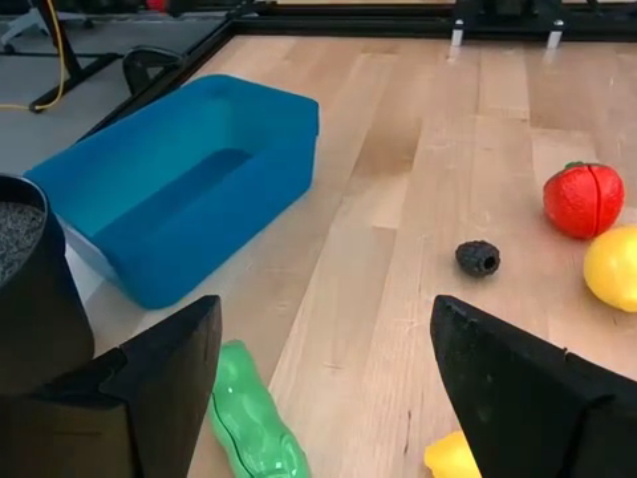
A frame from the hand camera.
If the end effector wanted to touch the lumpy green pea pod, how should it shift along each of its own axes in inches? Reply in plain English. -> 1.0 inches left, 3.4 inches down and 1.9 inches forward in the gripper frame.
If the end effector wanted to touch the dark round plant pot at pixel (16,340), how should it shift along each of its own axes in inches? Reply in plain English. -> 5.1 inches left, 1.9 inches down and 2.5 inches forward in the gripper frame.
